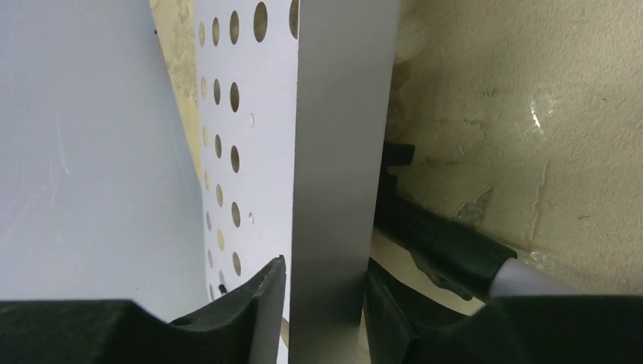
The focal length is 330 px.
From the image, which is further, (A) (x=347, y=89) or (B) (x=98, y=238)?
(B) (x=98, y=238)

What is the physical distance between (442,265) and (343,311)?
49 millimetres

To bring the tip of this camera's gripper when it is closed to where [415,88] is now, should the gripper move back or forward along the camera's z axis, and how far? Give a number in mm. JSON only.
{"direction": "forward", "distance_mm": 19}

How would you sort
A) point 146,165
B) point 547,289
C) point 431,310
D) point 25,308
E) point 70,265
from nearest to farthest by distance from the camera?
point 25,308 < point 431,310 < point 547,289 < point 70,265 < point 146,165

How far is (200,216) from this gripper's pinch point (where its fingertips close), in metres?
0.321

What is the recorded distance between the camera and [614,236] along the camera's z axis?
0.122 meters

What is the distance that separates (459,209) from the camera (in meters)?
0.164

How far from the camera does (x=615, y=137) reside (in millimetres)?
115

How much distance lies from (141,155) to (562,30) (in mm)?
406

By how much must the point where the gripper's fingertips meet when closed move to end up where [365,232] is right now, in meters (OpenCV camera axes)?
(0.015, -0.020, -0.034)

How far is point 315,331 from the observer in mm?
118

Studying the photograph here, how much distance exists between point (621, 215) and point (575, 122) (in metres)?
0.038

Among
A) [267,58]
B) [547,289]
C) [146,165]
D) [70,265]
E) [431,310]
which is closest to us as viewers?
[431,310]

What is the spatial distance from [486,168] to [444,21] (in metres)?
0.069

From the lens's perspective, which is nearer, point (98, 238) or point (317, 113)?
point (317, 113)

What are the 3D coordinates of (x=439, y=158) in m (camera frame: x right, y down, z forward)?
(0.056, -0.014, 0.166)

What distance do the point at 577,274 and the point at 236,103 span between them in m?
0.212

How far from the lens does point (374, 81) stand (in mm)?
96

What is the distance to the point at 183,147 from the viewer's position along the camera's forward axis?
16.37 inches

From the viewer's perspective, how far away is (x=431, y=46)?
0.507 feet

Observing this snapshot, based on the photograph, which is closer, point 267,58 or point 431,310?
point 431,310

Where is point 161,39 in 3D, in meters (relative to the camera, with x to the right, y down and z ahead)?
(-0.190, -0.169, 0.375)

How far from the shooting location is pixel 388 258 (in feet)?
0.675

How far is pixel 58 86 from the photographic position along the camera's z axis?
1.115 feet

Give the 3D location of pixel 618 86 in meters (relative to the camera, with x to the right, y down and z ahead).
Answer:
(0.100, -0.034, 0.111)

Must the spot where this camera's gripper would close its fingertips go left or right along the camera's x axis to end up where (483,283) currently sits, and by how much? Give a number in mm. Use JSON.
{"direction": "right", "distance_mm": 63}

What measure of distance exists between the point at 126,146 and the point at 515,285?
1.324 ft
